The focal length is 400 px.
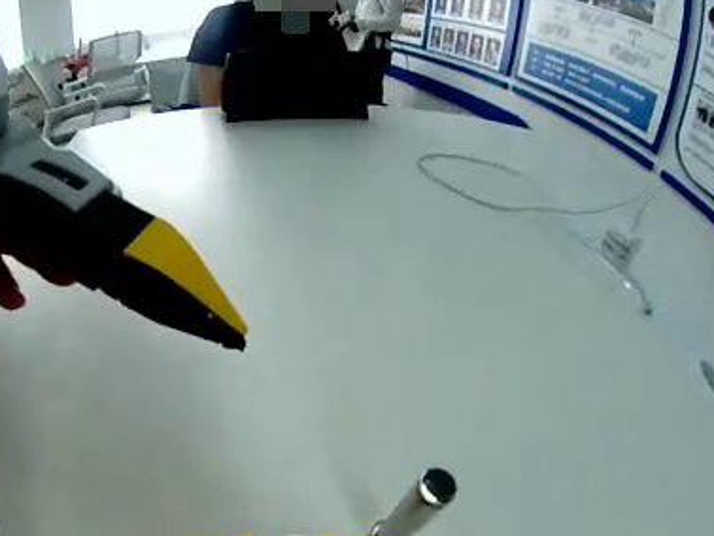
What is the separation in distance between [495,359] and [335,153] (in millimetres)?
322

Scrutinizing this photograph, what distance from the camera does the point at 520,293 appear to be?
0.28 m

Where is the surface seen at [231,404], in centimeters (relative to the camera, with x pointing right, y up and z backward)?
(-5.7, -6.2, -16.7)

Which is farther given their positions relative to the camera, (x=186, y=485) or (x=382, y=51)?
(x=382, y=51)

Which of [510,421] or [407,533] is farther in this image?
[510,421]

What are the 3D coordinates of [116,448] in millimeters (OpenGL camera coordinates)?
(-103, -75, -135)

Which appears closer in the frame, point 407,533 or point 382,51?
point 407,533

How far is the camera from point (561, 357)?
236mm

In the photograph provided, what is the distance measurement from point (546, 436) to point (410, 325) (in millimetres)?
102

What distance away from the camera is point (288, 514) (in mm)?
130

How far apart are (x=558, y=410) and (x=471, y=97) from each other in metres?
3.31

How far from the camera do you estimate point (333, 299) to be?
241mm

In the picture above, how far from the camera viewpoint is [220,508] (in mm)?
126

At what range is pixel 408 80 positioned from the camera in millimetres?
3776

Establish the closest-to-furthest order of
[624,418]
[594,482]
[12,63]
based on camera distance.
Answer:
[594,482] < [624,418] < [12,63]

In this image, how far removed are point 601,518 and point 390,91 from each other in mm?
4548

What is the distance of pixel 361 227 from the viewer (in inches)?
12.60

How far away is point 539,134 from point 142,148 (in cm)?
87.3

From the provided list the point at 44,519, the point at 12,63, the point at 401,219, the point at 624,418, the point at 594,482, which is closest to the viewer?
the point at 44,519

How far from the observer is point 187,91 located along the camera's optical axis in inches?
61.45

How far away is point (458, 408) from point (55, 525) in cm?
19.6

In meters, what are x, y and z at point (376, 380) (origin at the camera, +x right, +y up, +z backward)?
(0.011, -0.056, -0.194)

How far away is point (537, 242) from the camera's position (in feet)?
1.20
